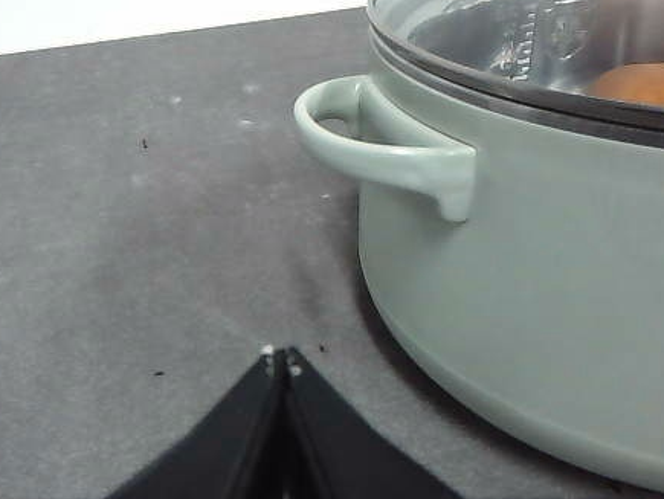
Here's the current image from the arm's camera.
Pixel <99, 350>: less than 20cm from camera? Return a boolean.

false

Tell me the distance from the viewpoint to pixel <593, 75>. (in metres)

Estimated at 0.342m.

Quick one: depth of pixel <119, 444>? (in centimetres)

Somewhere near 26.8cm.

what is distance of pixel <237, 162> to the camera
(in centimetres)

It's 46.1cm away.

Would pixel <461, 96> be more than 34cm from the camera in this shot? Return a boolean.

false

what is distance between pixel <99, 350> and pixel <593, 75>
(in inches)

About 10.5in.

